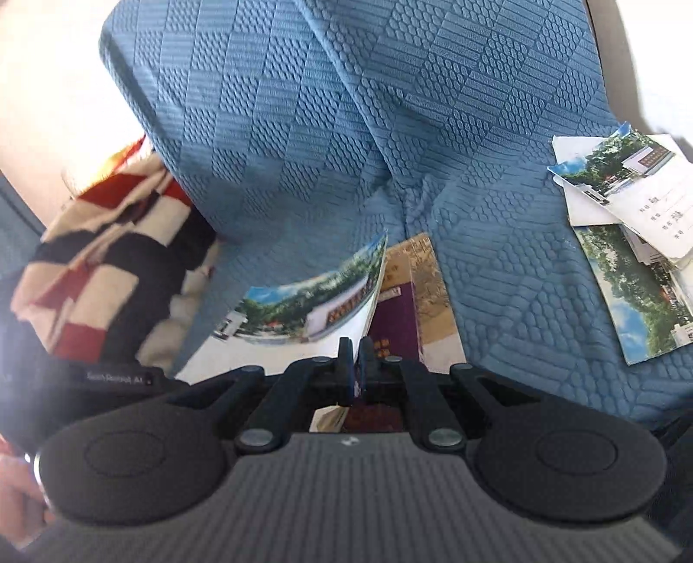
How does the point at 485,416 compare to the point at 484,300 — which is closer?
the point at 485,416

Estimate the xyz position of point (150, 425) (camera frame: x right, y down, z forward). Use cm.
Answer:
(-4.2, 3.3, 5.2)

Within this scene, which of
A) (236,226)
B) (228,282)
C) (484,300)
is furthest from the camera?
(236,226)

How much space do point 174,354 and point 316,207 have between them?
333 millimetres

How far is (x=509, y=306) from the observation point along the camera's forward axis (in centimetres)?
25.3

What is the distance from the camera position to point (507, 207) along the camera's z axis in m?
0.332

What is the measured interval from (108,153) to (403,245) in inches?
80.64

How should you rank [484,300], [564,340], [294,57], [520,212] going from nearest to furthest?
[564,340], [484,300], [520,212], [294,57]

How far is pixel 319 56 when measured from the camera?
14.10 inches

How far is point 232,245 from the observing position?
1.905 ft

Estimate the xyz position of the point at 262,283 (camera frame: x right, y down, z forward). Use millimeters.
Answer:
(-129, 25, 456)

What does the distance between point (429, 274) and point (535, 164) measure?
8.38 inches

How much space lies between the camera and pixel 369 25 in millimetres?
308

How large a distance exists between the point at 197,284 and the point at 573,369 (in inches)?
22.01

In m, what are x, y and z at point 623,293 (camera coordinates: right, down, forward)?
(0.226, 0.022, 0.196)

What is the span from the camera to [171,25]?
33.2cm

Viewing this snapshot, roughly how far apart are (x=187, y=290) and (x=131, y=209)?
21.7cm

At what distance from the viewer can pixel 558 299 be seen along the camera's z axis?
232 mm

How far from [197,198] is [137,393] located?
18.18 inches

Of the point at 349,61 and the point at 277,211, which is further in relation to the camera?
the point at 277,211

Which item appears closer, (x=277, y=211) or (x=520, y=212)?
(x=520, y=212)

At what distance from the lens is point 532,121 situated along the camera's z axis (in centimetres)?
36.5

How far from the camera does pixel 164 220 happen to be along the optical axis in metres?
0.528
